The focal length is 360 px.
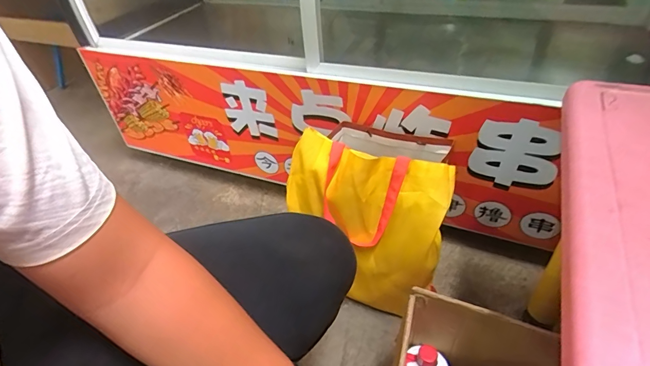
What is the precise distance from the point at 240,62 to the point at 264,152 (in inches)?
10.68

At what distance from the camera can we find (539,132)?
733 mm

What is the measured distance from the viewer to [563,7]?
1130 millimetres

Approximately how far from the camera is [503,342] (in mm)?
544

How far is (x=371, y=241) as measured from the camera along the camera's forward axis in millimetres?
757

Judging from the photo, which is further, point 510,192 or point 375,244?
point 510,192

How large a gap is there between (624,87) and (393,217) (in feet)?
1.359

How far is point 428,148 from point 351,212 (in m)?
0.254

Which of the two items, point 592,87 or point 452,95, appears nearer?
point 592,87

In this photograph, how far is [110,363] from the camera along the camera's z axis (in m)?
0.351

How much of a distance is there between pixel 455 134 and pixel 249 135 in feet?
1.907

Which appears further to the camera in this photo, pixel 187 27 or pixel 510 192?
pixel 187 27

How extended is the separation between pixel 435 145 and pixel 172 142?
0.909 m

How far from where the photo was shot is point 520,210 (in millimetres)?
862

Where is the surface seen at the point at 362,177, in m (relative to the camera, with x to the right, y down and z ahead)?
(0.073, -0.011, 0.707)

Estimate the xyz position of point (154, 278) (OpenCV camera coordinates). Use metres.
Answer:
(-0.146, 0.082, 0.313)

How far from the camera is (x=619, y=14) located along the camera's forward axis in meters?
1.035

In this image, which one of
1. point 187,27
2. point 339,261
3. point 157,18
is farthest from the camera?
point 187,27

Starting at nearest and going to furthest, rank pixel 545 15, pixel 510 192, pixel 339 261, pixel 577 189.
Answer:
1. pixel 577 189
2. pixel 339 261
3. pixel 510 192
4. pixel 545 15

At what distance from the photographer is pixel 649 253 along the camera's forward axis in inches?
12.57

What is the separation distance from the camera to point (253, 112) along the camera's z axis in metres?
1.012

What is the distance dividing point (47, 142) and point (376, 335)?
753 millimetres

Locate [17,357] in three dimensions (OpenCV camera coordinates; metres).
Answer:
(-0.263, 0.149, 0.312)
